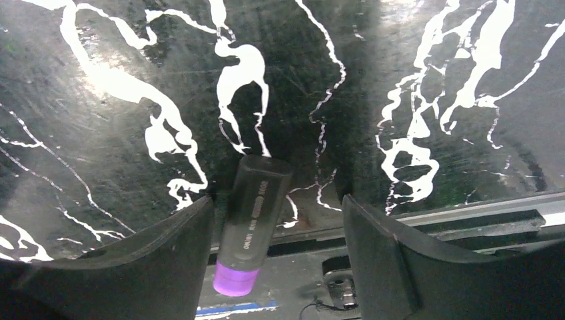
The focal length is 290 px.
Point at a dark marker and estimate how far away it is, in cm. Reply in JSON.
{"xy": [264, 176], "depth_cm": 13.0}
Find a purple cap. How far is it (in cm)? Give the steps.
Pixel: (234, 281)
Opposite edges: (214, 277), (253, 284)
Span in pixels = √((253 - 214)² + (284 - 277)²) = 40 px
True span ≈ 2.4 cm
Distance from the camera = focal length × true span / span in pixels = 290 × 2.4 / 40 = 17.4 cm
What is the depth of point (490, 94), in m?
0.113
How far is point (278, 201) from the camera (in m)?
0.138
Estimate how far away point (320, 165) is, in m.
0.136
